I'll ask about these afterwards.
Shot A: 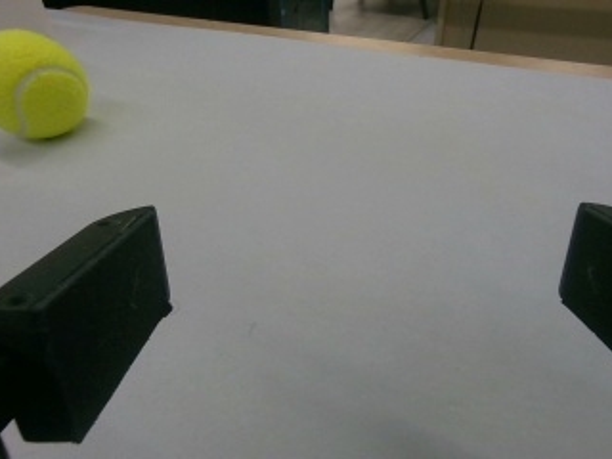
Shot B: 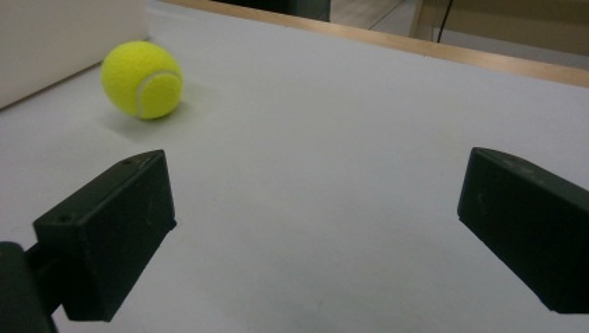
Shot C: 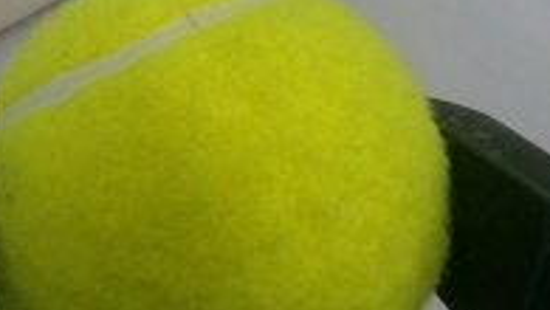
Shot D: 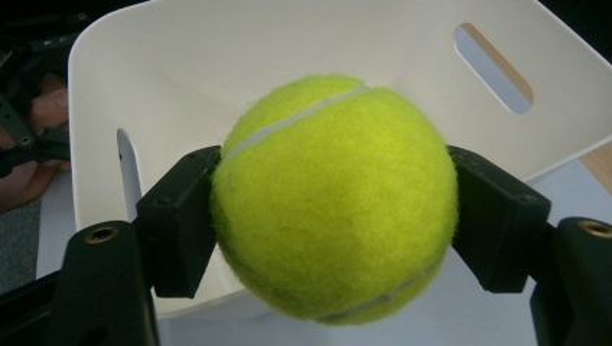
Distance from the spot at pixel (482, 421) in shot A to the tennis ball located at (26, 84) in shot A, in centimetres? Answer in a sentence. The actual distance between the tennis ball located at (26, 84) in shot A and the spot at pixel (482, 421) in shot A is close to 29.8 centimeters.
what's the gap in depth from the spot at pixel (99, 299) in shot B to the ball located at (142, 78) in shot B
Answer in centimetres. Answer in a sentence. Compared with the spot at pixel (99, 299) in shot B, the ball located at (142, 78) in shot B is farther from the lens by 18.1 centimeters.
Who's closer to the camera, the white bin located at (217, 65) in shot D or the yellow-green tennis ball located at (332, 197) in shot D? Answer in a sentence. Comparing how far the white bin located at (217, 65) in shot D and the yellow-green tennis ball located at (332, 197) in shot D are from the camera, the nearer is the yellow-green tennis ball.
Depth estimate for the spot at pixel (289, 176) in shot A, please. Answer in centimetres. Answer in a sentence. The camera is separated from the spot at pixel (289, 176) in shot A by 24.6 centimeters.
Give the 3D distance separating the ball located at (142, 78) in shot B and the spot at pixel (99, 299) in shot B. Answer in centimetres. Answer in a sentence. The actual distance between the ball located at (142, 78) in shot B and the spot at pixel (99, 299) in shot B is close to 22.3 centimeters.
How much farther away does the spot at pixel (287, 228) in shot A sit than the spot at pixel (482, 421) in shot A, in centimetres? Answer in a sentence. Relative to the spot at pixel (482, 421) in shot A, the spot at pixel (287, 228) in shot A is further back by 8.1 centimeters.
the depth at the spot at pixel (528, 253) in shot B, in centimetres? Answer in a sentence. Measured from the camera, the spot at pixel (528, 253) in shot B is 7.1 centimeters away.
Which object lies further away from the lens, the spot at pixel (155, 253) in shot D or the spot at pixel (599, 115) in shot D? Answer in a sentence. Ranking the spot at pixel (155, 253) in shot D and the spot at pixel (599, 115) in shot D by depth, the farther comes out as the spot at pixel (599, 115) in shot D.
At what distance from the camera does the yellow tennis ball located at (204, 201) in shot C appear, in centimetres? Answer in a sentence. The camera depth at the yellow tennis ball located at (204, 201) in shot C is 6.9 centimeters.
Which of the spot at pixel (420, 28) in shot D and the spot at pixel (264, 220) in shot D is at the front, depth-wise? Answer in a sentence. From the camera's viewpoint, the closer of the spot at pixel (420, 28) in shot D and the spot at pixel (264, 220) in shot D is the spot at pixel (264, 220) in shot D.
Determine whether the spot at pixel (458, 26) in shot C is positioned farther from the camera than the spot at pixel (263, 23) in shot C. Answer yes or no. Yes
